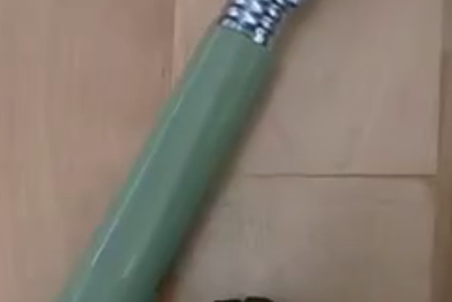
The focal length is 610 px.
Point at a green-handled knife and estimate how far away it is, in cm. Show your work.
Location: (137, 244)
Endpoints: (143, 151), (213, 186)
Apparent span = √((213 − 143)² + (186 − 151)²) = 78 px
Actual span ≈ 1.3 cm
Depth = focal length × actual span / apparent span = 610 × 1.3 / 78 = 10.2 cm
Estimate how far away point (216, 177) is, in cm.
9.9
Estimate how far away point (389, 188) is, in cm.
9.4
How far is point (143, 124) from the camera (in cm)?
10.0
